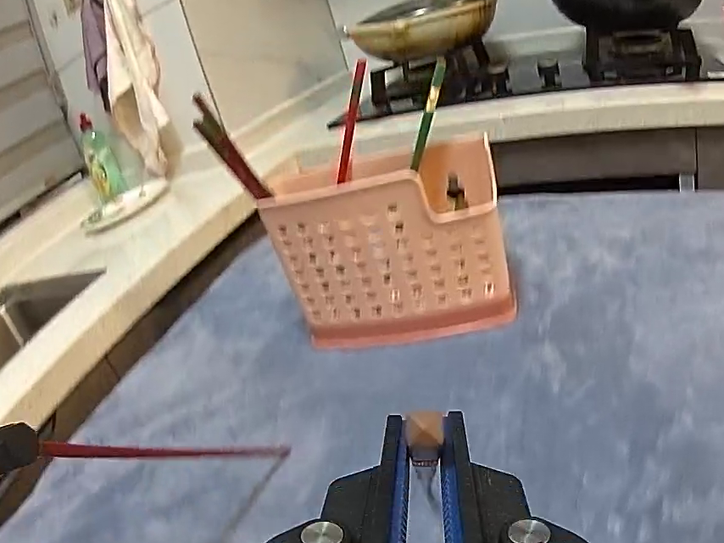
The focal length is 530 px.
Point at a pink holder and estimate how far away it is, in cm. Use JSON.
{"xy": [383, 263], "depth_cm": 41.7}
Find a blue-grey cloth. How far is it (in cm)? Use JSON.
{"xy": [685, 389], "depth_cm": 32.8}
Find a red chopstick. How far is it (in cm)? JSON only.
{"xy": [355, 94], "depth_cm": 41.1}
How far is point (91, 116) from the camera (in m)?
0.977
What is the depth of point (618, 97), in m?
0.726
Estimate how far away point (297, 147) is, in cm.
92.4
